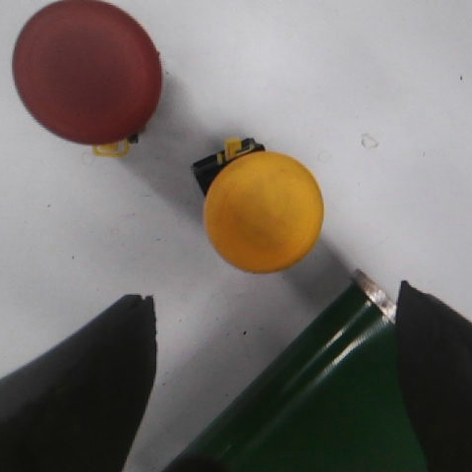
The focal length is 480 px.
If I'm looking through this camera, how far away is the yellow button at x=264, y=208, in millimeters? About 151 mm
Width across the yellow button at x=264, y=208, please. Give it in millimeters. About 38 mm
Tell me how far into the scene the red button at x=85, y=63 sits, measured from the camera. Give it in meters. About 0.131 m
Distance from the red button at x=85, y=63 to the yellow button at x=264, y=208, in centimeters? About 6.5 cm
